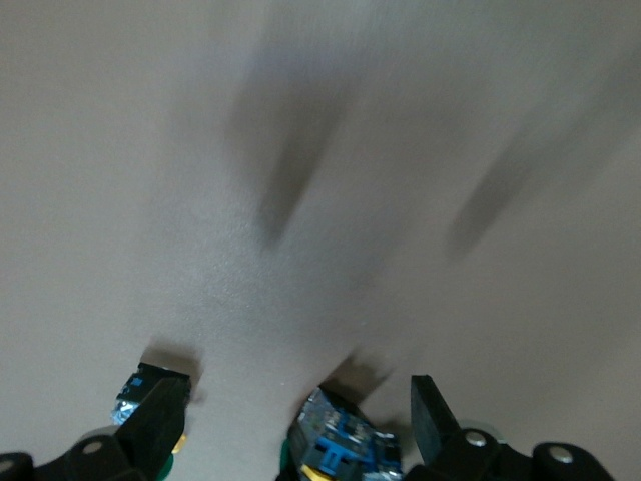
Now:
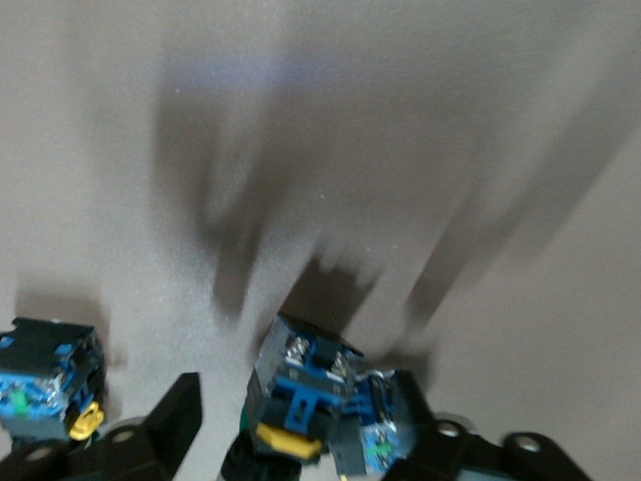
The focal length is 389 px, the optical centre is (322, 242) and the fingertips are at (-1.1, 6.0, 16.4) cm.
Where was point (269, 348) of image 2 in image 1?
[313, 412]
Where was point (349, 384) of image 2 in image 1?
[362, 445]
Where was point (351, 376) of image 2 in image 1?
[364, 439]
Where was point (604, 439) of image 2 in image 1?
out of view
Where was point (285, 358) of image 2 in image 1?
[325, 424]
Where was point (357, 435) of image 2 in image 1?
[360, 478]
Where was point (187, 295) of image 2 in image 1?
[258, 365]
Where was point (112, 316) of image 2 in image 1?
[204, 371]
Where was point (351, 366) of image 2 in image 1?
[365, 433]
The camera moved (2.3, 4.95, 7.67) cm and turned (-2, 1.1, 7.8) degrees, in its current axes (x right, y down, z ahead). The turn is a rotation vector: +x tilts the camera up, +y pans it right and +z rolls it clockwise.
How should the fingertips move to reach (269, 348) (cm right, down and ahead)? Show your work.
Match in image 1: (313, 412)
Lens distortion: small
Corrected for the turn = (313, 412) rotated by (2, -1.1, -7.8) degrees = (328, 396)
Parallax in x = 328 - 269 = 59 px
Pixels from centre = 328 - 322 = 6 px
Depth = (focal length × move right - pixels from centre × move ahead) / parallax = (389 × 2.3 - 6 × 7.67) / 59 = (894.7 - 46.02) / 59 = 848.68 / 59 = 14.4 cm
Right of the camera = (x - centre x) × depth / focal length = (269 - 322) × 14.4 / 389 = -2.0 cm
Down from the camera = (y - centre y) × depth / focal length = (348 - 242) × 14.4 / 389 = 3.9 cm
From the fingertips = (right, down, depth) - fingertips = (-2.0, 3.9, 14.4) - (-1.1, 6.0, 16.4) = (-0.9, -2.1, -2.0) cm
Is that point where the fingertips would close? no
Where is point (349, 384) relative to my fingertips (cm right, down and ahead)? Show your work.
Match in image 1: (362, 445)
Lens distortion: small
Corrected for the turn = (362, 445) rotated by (2, -1.1, -7.8) degrees = (380, 421)
Parallax in y = 421 - 384 = 37 px
Pixels from centre = 421 - 242 = 179 px
Depth = (focal length × move down - pixels from centre × move ahead) / parallax = (389 × 4.95 - 179 × 7.67) / 37 = (1925.55 - 1372.93) / 37 = 552.62 / 37 = 14.9 cm
Right of the camera = (x - centre x) × depth / focal length = (349 - 322) × 14.9 / 389 = 1.0 cm
Down from the camera = (y - centre y) × depth / focal length = (384 - 242) × 14.9 / 389 = 5.4 cm
From the fingertips = (right, down, depth) - fingertips = (1.0, 5.4, 14.9) - (-1.1, 6.0, 16.4) = (2.1, -0.6, -1.5) cm
Is that point where the fingertips would close? maybe
